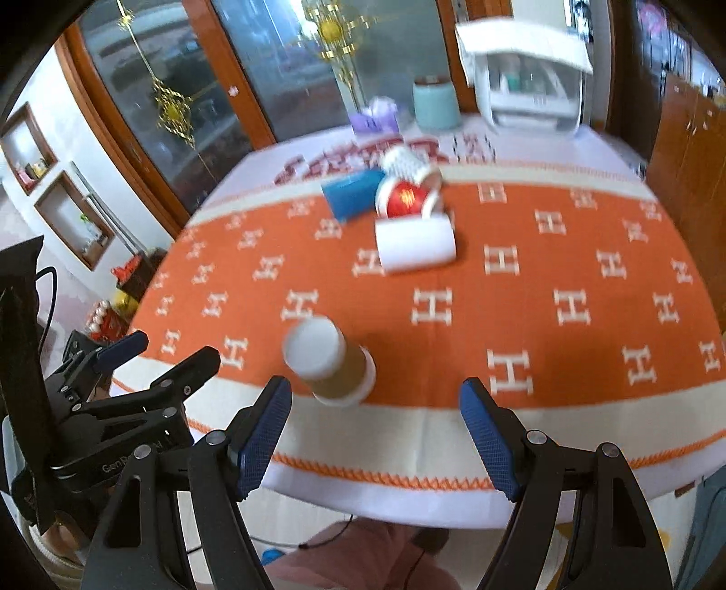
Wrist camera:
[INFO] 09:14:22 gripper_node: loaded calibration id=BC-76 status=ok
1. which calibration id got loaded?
The loaded calibration id is BC-76.
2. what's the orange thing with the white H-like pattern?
It's a patterned cloth or mat covering the table.
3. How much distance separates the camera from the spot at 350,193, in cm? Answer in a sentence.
The spot at 350,193 lies at roughly 42.0 cm from the camera.
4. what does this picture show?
A black gripper reaching over a table with an orange patterned cover and several small objects on it, in a home-like room.
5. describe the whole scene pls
A table with a patterned orange and white covering has a few cups and small blocky objects on it, with more containers at the far end. Black gripper parts fill the lower part of the view, and someone's legs or feet are partly visible below the table. Behind the table are wood-framed glass panes with gold ornaments hanging in front, and there are wall niches on the left.
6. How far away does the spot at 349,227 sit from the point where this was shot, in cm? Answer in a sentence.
Seen from the camera, the spot at 349,227 lies at a depth of 45.1 cm.
